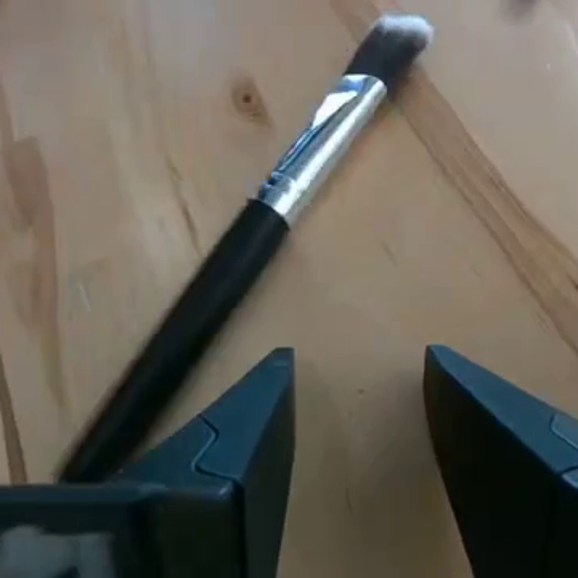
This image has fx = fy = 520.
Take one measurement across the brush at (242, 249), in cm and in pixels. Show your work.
Physical size: about 1.3 cm
Edge pixels: (223, 236), (266, 267)
Apparent size = sqrt((266 - 223)^2 + (267 - 236)^2) = 53 px
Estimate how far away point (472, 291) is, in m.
0.118
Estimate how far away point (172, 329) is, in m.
0.119
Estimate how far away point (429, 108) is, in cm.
14.0
